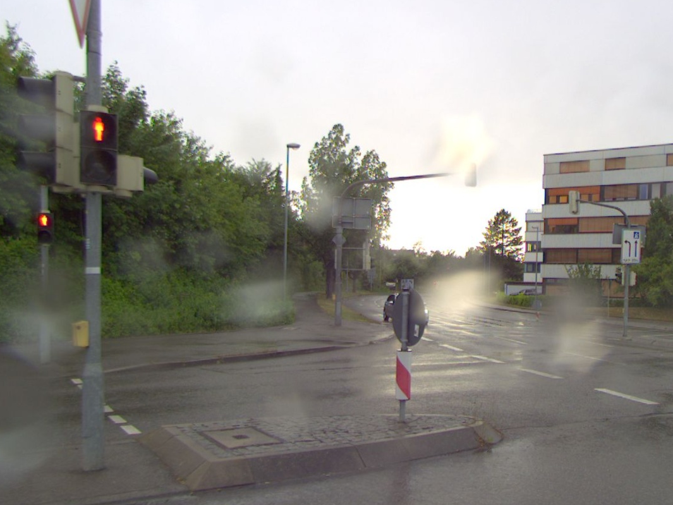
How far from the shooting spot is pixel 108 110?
4.97m

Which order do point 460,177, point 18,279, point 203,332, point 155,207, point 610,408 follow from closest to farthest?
point 610,408 → point 18,279 → point 203,332 → point 155,207 → point 460,177

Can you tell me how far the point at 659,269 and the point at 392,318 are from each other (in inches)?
1996

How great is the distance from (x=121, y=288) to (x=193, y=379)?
1087cm

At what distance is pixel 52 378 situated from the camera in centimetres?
1037

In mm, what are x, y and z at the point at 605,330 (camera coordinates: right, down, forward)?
(12151, 3361, 26964)

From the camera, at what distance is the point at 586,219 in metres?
64.8

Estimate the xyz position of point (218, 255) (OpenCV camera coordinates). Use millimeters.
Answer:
(-5607, 151, 30747)

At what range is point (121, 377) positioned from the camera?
419 inches

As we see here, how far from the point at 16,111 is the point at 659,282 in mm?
54339

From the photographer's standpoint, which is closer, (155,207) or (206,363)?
(206,363)

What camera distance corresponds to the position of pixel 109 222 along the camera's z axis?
69.3 ft

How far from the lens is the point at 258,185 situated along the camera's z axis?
145 ft

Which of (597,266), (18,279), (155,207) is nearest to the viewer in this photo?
(18,279)

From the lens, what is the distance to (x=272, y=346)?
14860mm

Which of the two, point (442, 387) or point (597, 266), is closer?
point (442, 387)

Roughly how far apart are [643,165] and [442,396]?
63.6 metres

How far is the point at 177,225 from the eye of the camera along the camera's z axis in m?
24.6

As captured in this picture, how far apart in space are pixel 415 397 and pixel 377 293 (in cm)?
113

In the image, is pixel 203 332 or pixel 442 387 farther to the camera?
pixel 203 332

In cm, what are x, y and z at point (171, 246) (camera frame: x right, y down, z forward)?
(-607, -17, 2388)

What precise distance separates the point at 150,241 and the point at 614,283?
1730 inches

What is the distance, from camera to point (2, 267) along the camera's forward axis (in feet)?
55.6
